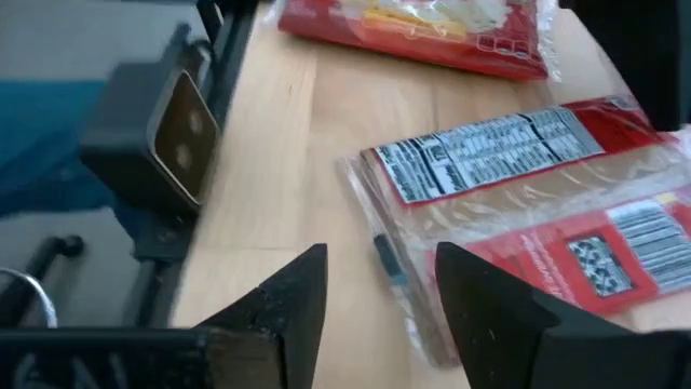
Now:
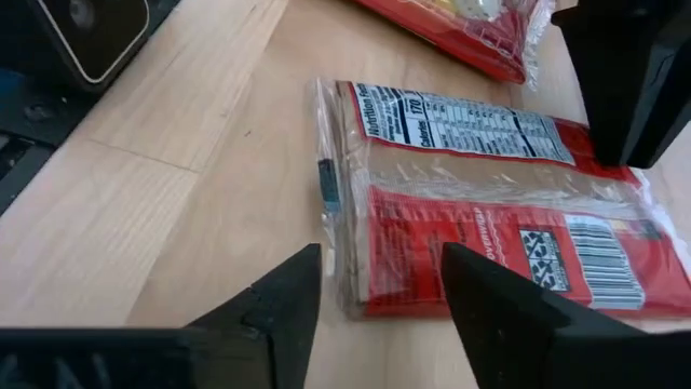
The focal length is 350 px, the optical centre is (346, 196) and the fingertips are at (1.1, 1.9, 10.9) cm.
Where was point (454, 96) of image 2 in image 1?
[473, 122]
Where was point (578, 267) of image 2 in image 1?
[635, 260]
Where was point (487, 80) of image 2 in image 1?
[511, 83]
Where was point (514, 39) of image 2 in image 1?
[527, 37]
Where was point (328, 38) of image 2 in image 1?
[359, 92]
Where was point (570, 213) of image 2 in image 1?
[613, 207]
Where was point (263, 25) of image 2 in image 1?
[302, 102]
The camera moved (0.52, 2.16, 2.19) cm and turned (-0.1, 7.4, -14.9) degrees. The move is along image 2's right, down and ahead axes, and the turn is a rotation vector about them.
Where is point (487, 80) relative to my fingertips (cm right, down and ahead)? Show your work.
In image 1: (511, 83)
Lens distortion: small
Corrected for the turn = (511, 83) rotated by (0.1, -7.4, 14.9) degrees = (481, 127)
Disparity in y = 127 − 80 = 47 px
Pixels from centre = 127 − 196 = -69 px
Depth = (focal length × move down − pixels from centre × move ahead) / disparity = (350 × 2.16 − (-69) × 2.19) / 47 = (756 − (-151.11)) / 47 = 907.11 / 47 = 19.3 cm
Right of the camera = (x − centre x) × depth / focal length = (487 − 346) × 19.3 / 350 = 7.8 cm
Down from the camera = (y − centre y) × depth / focal length = (80 − 196) × 19.3 / 350 = -6.4 cm
From the fingertips = (right, down, depth) − fingertips = (7.8, -6.4, 19.3) − (1.1, 1.9, 10.9) = (6.7, -8.3, 8.4) cm
Between the fingers? no
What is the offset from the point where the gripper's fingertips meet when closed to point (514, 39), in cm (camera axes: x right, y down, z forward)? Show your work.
In image 1: (527, 37)
Lens distortion: small
Corrected for the turn = (527, 37) rotated by (0.1, -7.4, 14.9) degrees = (505, 89)
Disparity in y = 89 − 39 = 50 px
Pixels from centre = 89 − 196 = -107 px
Depth = (focal length × move down − pixels from centre × move ahead) / disparity = (350 × 2.16 − (-107) × 2.19) / 50 = (756 − (-234.33)) / 50 = 990.33 / 50 = 19.8 cm
Right of the camera ≈ 9.6 cm
Down from the camera ≈ -9.0 cm
From the fingertips = (right, down, depth) − fingertips = (9.6, -9.0, 19.8) − (1.1, 1.9, 10.9) = (8.5, -10.9, 8.9) cm
Between the fingers? no
